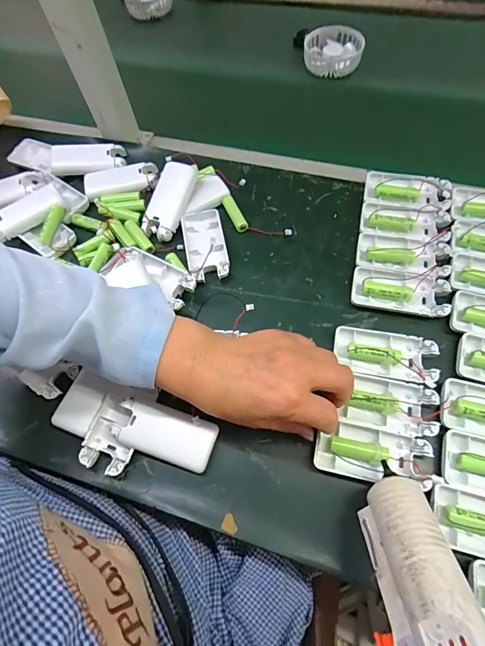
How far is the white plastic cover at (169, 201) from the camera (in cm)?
44.2
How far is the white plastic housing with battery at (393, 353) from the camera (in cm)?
35.3
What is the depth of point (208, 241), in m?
0.417
